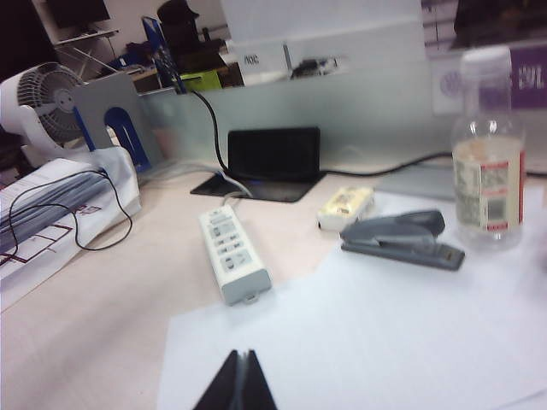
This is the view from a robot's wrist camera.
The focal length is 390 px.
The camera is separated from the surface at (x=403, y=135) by 624 millimeters.
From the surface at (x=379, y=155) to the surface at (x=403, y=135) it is 59 millimeters.
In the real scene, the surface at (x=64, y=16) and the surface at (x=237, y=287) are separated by 3959 millimeters, point to point.
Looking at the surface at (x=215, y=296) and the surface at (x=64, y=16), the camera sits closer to the surface at (x=215, y=296).
